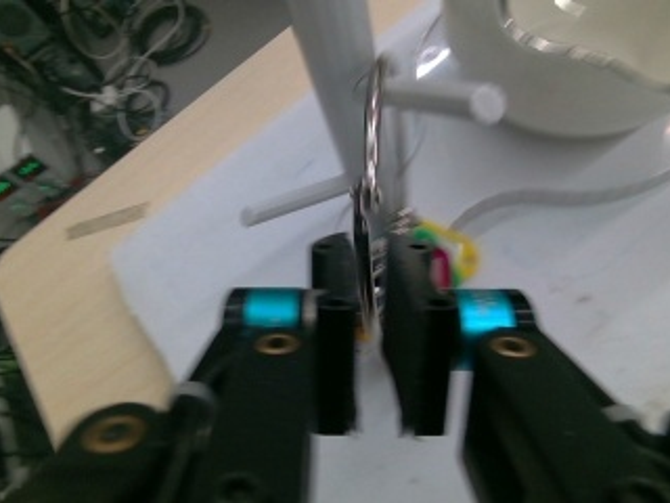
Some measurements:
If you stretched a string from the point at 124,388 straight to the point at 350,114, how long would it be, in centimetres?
approximately 22.3 centimetres
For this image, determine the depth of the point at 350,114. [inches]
approximately 5.6 inches
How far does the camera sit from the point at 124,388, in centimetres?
approximately 27.0 centimetres
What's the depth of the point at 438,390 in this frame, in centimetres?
approximately 7.9 centimetres
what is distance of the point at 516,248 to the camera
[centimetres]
approximately 24.4 centimetres
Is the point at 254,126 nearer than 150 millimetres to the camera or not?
no
